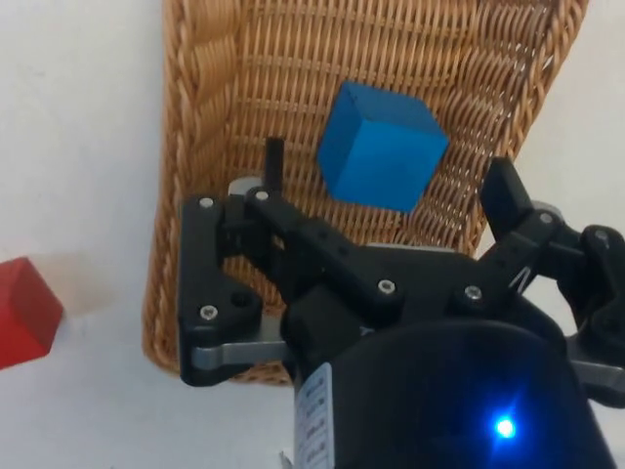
Measured point to point, the blue cube located at (382, 148) and the red cube located at (24, 313) are 246 millimeters apart.
The width of the blue cube located at (382, 148) is 70 millimeters.
